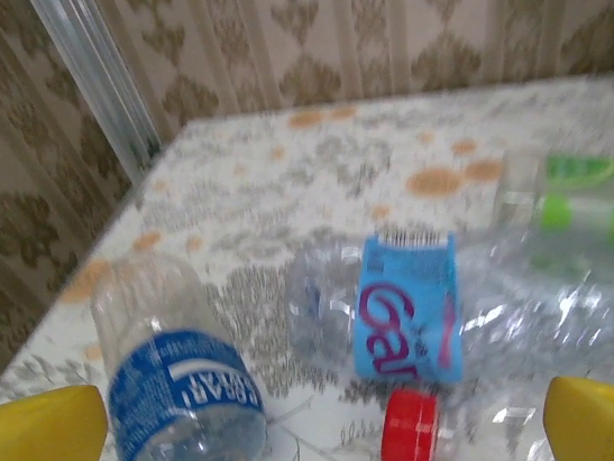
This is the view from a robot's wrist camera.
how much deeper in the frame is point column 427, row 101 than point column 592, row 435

The gap is 369 millimeters.

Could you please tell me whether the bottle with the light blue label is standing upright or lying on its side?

It is lying on its side.

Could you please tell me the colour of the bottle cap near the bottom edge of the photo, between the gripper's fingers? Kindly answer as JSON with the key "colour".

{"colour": "red"}

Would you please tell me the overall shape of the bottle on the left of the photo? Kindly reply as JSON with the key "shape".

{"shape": "cylindrical"}

